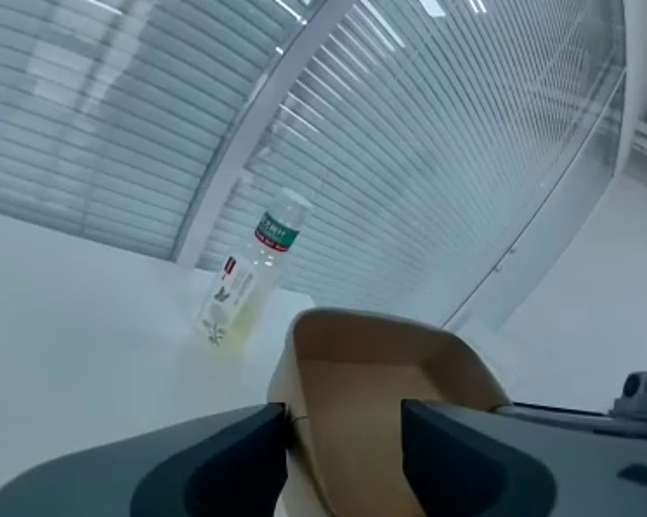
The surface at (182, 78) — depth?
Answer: The depth is 28.6 centimeters.
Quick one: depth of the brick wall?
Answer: I don't see the brick wall anywhere in the frame.
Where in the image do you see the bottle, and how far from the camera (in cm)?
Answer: (250, 273), 25.7 centimeters
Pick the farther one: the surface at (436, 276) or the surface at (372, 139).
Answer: The surface at (436, 276) is the farther one.
